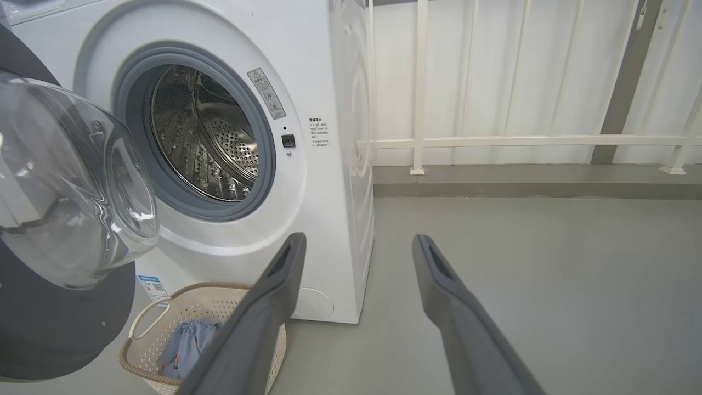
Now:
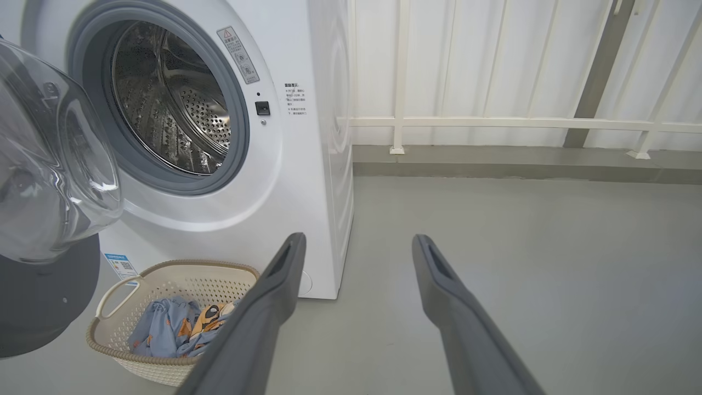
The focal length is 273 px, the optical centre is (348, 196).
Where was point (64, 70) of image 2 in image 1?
[110, 110]
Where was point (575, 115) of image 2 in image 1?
[601, 132]
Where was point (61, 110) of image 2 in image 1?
[108, 148]
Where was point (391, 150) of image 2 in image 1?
[411, 171]
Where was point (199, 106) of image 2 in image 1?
[229, 136]
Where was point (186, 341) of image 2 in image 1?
hidden
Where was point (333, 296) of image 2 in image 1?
[355, 320]
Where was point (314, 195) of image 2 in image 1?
[336, 221]
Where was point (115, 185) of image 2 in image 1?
[152, 214]
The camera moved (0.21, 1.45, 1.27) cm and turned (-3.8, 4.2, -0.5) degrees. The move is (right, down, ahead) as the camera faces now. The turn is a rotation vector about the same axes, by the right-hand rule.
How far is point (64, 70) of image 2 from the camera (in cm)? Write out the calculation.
Same point in image 1: (110, 110)
Lens distortion: too large to triangulate
Depth ≈ 42.7 cm
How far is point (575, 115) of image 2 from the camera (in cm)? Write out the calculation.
Same point in image 1: (601, 132)
Lens distortion: too large to triangulate
Depth ≈ 120.5 cm
